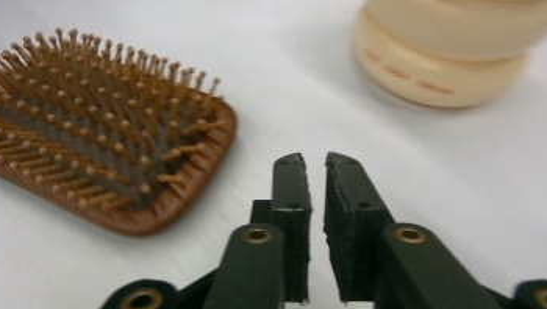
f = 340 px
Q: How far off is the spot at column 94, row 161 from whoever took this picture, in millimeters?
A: That's 150 millimeters.
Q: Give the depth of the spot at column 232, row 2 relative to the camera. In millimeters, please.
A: It's 263 millimeters away.
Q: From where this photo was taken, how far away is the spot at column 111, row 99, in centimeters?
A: Roughly 16.8 centimeters.
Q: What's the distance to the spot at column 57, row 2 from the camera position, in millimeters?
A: About 261 millimeters.
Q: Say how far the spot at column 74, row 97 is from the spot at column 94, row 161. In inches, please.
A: My estimate is 1.6 inches.
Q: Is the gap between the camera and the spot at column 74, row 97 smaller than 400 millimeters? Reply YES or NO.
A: YES
